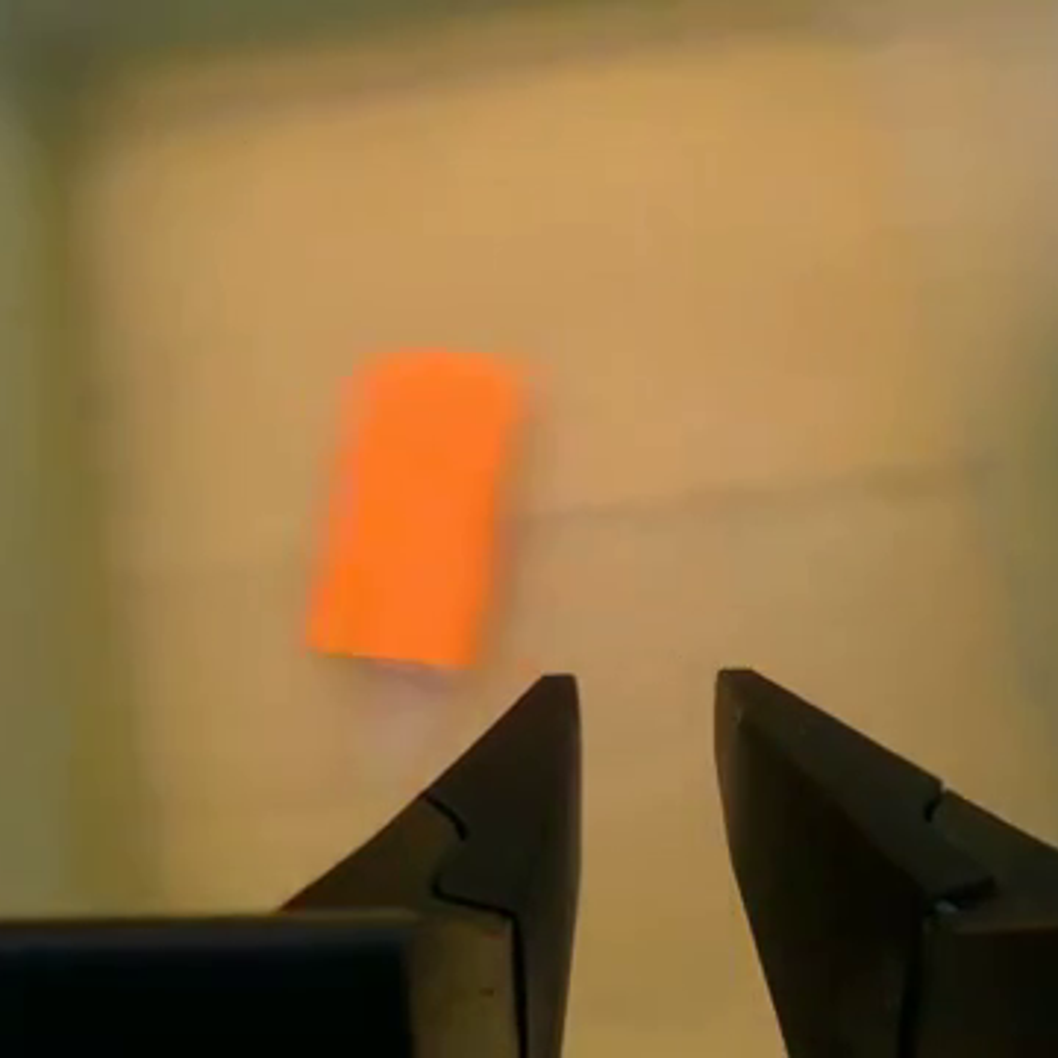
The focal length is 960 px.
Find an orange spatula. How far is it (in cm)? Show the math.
Location: (412, 506)
Endpoints: (394, 666), (445, 350)
Size in pixels = sqrt((445 - 394)^2 + (666 - 350)^2) = 320 px
True size ≈ 6.1 cm
Distance = focal length * true size / size in pixels = 960 * 6.1 / 320 = 18.3 cm
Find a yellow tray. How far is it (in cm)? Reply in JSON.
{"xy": [836, 354], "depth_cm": 18.7}
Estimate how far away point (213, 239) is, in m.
0.20
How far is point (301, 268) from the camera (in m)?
0.19
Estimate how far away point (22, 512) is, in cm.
16.6
